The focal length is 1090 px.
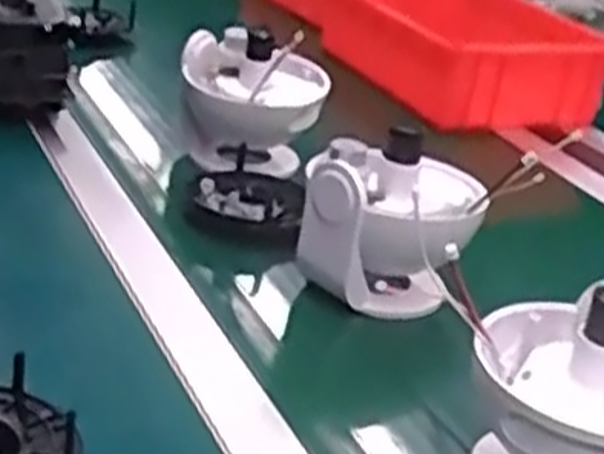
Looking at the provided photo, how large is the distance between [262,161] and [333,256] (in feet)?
0.690

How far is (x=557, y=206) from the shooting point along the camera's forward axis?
1017 millimetres

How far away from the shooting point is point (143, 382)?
58.9 centimetres

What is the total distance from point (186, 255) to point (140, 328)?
188mm

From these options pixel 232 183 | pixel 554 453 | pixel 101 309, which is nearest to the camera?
pixel 554 453

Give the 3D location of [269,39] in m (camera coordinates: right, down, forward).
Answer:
(-0.025, -0.144, 0.835)

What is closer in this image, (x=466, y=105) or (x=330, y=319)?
(x=330, y=319)

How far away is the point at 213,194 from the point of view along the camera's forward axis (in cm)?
77.0

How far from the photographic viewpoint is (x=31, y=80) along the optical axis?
34.37 inches

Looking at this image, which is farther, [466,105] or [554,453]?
[466,105]

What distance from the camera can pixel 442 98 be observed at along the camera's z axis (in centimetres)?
102.2

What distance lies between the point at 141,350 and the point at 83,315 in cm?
4.8

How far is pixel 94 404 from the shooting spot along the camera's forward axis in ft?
1.836

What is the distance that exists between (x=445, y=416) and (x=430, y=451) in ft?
0.089

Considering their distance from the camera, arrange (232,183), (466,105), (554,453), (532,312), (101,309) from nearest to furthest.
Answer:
1. (554,453)
2. (532,312)
3. (101,309)
4. (232,183)
5. (466,105)

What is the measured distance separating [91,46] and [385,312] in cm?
54.2

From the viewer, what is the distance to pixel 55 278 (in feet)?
2.223

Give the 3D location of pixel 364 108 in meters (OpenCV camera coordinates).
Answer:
(0.051, -0.098, 0.898)

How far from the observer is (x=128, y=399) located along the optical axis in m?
0.572

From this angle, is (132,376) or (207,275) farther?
(207,275)

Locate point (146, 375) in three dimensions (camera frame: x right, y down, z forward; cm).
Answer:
(-8.6, 8.2, 59.5)

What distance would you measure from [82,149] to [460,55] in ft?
1.149

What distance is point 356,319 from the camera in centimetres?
71.0
